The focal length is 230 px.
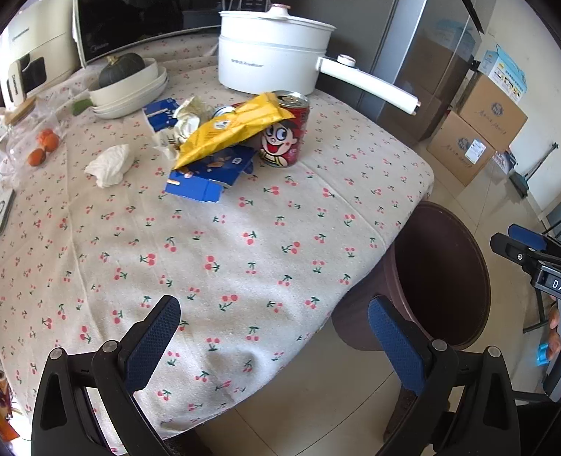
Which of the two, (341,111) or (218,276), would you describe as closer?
(218,276)

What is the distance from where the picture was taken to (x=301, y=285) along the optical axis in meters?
0.195

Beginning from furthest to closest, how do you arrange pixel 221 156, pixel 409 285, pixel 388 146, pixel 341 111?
pixel 409 285
pixel 341 111
pixel 388 146
pixel 221 156

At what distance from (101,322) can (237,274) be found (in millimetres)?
146

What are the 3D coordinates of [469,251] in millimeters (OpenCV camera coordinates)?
(380, 44, 334)

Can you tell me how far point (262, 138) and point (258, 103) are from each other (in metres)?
0.053

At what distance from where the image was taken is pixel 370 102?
1.687 feet

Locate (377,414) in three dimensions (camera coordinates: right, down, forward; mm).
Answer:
(250, 469, 384)

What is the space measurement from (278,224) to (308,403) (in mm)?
426

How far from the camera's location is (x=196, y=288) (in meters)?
0.189

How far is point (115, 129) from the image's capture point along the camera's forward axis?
29.2cm

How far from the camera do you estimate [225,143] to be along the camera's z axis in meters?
0.199

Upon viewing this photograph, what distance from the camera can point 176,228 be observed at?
0.219 m

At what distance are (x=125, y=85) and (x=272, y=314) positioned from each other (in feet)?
1.403

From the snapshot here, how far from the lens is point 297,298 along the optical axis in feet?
0.622

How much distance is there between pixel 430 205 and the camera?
34.7cm

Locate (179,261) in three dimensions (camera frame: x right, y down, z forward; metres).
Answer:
(-0.097, 0.032, 0.200)

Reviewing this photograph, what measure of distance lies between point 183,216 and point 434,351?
0.241 metres

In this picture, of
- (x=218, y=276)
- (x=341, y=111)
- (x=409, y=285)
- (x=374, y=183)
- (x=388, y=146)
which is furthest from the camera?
(x=409, y=285)

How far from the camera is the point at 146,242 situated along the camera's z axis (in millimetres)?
203

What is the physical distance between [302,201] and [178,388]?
225 millimetres

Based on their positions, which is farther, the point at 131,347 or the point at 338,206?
the point at 338,206

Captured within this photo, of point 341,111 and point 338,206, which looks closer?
point 338,206
